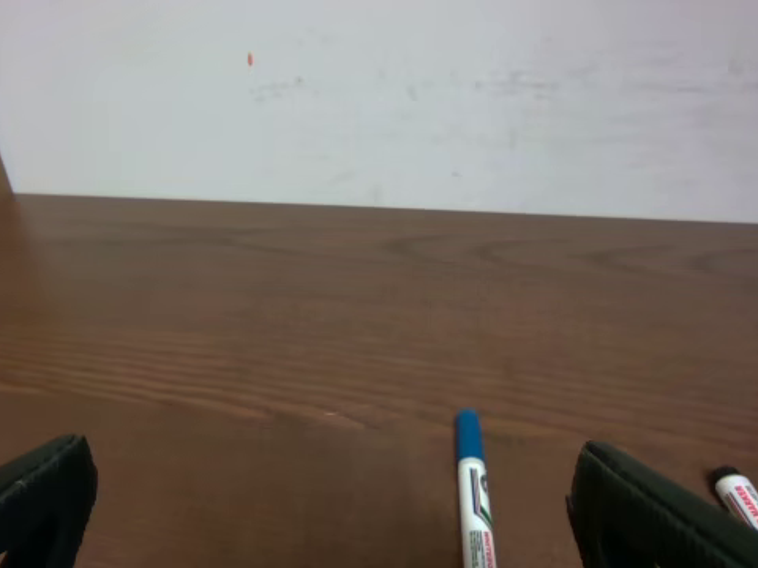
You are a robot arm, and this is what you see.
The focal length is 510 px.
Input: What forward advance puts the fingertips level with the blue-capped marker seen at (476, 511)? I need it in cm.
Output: To be level with the blue-capped marker seen at (476, 511), the gripper must still advance 10.5 cm.
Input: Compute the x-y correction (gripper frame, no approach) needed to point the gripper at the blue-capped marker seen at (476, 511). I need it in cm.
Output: The alignment correction needed for the blue-capped marker seen at (476, 511) in the end effector's frame is 7.3 cm to the right and 13.8 cm down.
